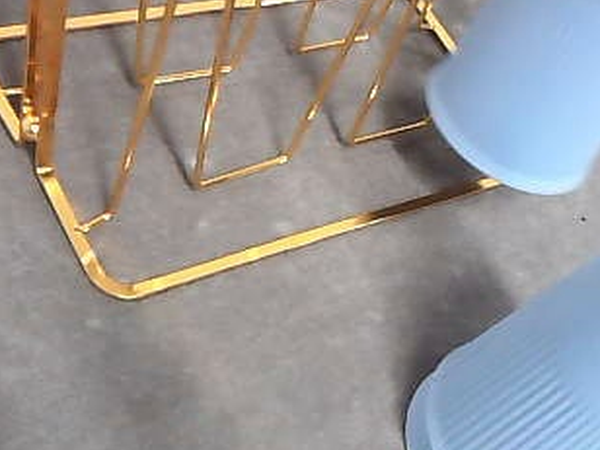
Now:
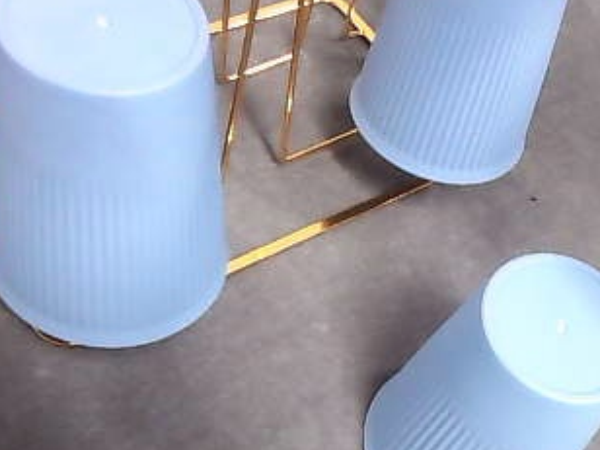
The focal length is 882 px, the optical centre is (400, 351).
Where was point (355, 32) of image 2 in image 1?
[426, 26]
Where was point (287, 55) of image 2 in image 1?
[358, 37]
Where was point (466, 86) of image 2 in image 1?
[566, 95]
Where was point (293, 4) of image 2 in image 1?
out of view
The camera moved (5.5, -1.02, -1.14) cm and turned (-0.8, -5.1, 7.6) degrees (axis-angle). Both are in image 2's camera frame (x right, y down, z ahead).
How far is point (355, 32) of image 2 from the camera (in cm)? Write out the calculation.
In image 1: (426, 26)
Lens distortion: small
Corrected for the turn = (426, 26) rotated by (0.8, 5.1, -7.6) degrees = (460, 5)
Shift in x = 460 - 355 = 105 px
Pixels from centre = 460 - 400 = 60 px
Depth = (focal length · move right - pixels from centre · move ahead) / shift = (882 · 5.5 - 60 · (-1.14)) / 105 = (4851 - (-68.4)) / 105 = 4919.4 / 105 = 46.9 cm
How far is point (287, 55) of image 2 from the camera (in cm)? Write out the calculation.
In image 1: (358, 37)
Lens distortion: small
Corrected for the turn = (358, 37) rotated by (0.8, 5.1, -7.6) degrees = (394, 27)
Shift in x = 394 - 287 = 107 px
Pixels from centre = 394 - 400 = -6 px
Depth = (focal length · move right - pixels from centre · move ahead) / shift = (882 · 5.5 - (-6) · (-1.14)) / 107 = (4851 - 6.84) / 107 = 4844.16 / 107 = 45.3 cm
